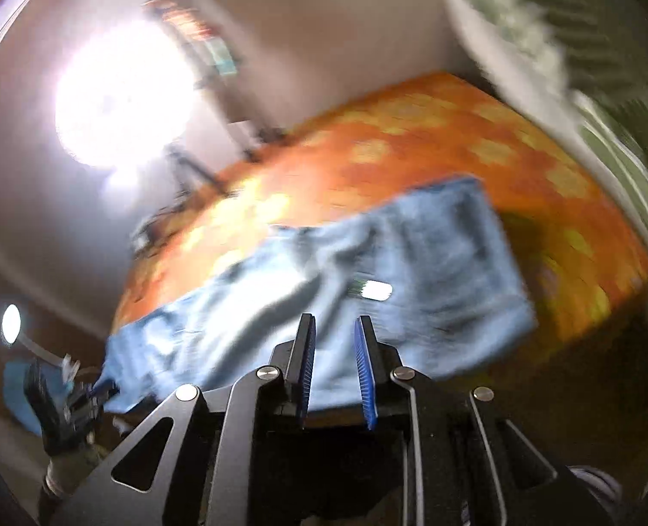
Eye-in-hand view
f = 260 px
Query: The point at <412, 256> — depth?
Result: 228 mm
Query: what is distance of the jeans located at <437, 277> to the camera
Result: 208 mm
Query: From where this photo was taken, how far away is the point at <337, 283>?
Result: 279 mm
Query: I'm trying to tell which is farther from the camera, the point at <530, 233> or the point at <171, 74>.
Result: the point at <171, 74>
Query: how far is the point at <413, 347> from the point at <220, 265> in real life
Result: 352 mm
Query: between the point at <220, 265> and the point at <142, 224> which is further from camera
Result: the point at <142, 224>
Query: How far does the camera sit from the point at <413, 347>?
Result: 200 mm
